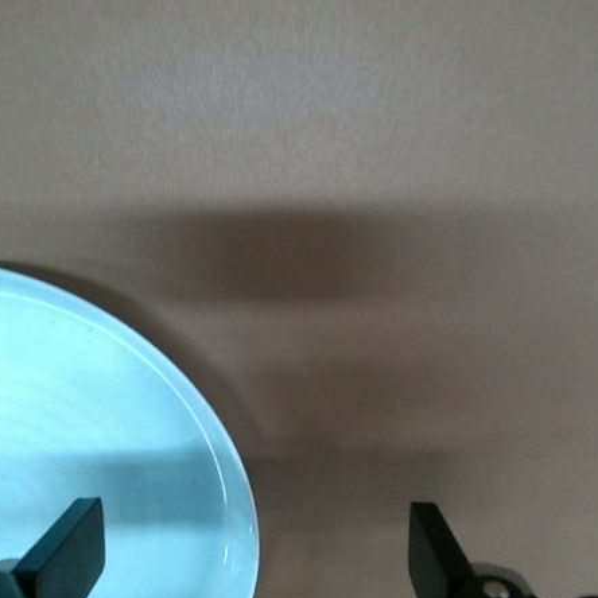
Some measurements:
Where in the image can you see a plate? x=24, y=446
